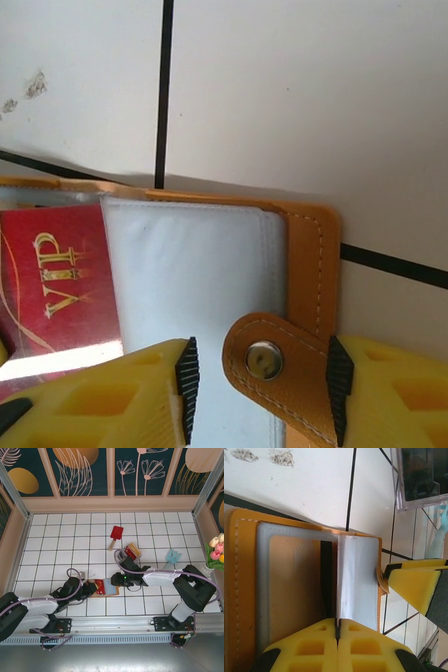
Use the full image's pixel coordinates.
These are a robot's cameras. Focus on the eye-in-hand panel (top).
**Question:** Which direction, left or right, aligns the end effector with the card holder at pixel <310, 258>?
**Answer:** right

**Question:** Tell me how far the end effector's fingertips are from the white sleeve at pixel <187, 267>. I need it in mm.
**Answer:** about 33 millimeters

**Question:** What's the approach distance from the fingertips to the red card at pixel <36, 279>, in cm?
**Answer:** about 3.9 centimeters

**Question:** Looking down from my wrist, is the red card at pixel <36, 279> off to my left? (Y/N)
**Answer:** Y

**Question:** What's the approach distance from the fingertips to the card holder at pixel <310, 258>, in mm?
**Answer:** about 12 millimeters

